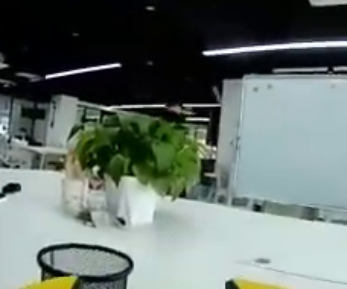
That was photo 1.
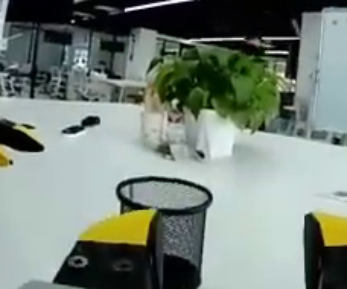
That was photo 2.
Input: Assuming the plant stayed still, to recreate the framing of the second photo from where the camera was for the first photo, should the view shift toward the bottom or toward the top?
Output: toward the bottom
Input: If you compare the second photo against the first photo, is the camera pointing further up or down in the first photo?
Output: up
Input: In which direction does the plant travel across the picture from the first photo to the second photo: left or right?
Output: right
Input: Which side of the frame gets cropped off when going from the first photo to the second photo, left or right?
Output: right
